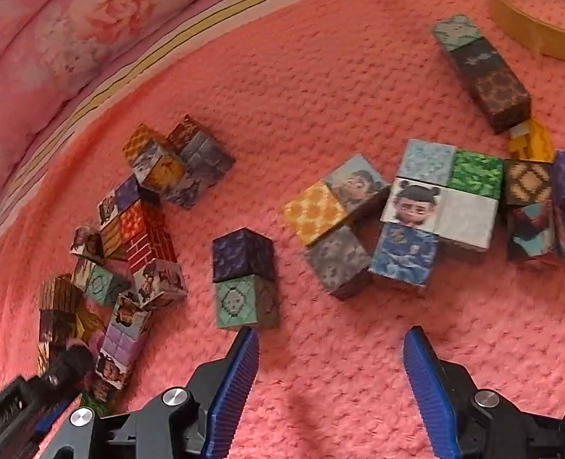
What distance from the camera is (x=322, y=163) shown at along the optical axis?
0.160 metres

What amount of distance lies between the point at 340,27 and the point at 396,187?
0.403ft

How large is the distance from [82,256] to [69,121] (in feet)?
0.693

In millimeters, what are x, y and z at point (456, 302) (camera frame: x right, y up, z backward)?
(65, -27, -113)

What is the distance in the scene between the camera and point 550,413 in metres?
0.081

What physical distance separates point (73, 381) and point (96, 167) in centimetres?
16.9

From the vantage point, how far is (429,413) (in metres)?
0.076

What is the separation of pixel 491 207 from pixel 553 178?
0.094ft

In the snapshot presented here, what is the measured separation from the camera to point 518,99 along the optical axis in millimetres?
104

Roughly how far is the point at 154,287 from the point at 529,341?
172mm

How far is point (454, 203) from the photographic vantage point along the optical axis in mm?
109

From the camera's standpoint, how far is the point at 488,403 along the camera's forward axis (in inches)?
2.46

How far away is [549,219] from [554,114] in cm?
6.5

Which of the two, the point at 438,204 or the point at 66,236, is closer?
the point at 438,204

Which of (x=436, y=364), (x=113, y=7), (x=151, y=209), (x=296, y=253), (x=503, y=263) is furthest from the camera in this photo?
(x=113, y=7)

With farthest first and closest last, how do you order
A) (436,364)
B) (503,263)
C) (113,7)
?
(113,7), (503,263), (436,364)

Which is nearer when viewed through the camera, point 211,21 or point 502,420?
point 502,420

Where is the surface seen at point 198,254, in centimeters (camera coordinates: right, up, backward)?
(-4.6, -1.3, -17.9)

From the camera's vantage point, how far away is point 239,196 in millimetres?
177

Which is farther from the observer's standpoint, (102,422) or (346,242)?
(346,242)

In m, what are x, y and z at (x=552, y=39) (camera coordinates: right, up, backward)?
(0.125, 0.098, -0.104)

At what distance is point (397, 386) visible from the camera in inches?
4.40

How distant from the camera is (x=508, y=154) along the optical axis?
120mm
